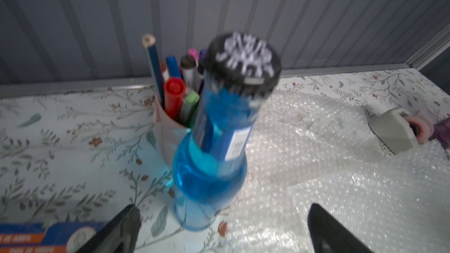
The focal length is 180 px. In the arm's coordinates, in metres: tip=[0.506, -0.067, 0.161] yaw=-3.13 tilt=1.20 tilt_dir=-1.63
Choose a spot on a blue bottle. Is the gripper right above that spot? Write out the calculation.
Blue bottle: at (242, 70)
Going straight down, the gripper lands at: (199, 247)
Gap right in the image ≈ -0.007 m (as if seen from straight overhead; perspective puts the point's pixel right of the landing spot)
Gap up in the image ≈ 0.020 m
Image right, in the arm's axes = (cos(yaw), sin(yaw)) = (cos(-3.13), sin(-3.13)) = (-1.000, -0.012)
Image up, in the arm's axes = (-sin(yaw), cos(yaw)) = (0.012, -1.000)
Move = gap right × image right + gap up × image up = -0.007 × (-1.000, -0.012) + 0.020 × (0.012, -1.000) = (0.007, -0.020) m
Goal = tip + move = (0.506, -0.067) + (0.007, -0.020) = (0.513, -0.087) m
Distance to move = √(0.007² + (-0.020)²) = 0.021 m
Lined up (within 0.02 m)? 0.021 ≥ 0.02, so no
